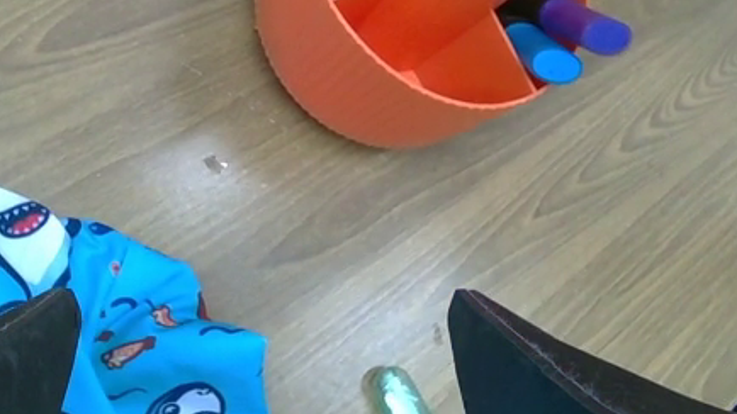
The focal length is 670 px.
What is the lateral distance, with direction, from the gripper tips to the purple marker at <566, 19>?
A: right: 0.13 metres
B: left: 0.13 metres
A
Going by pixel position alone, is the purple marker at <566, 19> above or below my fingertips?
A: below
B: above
B
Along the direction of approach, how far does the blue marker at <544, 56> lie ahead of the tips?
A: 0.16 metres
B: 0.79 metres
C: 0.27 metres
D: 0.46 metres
A
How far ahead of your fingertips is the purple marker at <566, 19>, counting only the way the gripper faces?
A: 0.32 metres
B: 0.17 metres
B
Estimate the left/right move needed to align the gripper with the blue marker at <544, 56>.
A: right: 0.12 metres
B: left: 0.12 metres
A
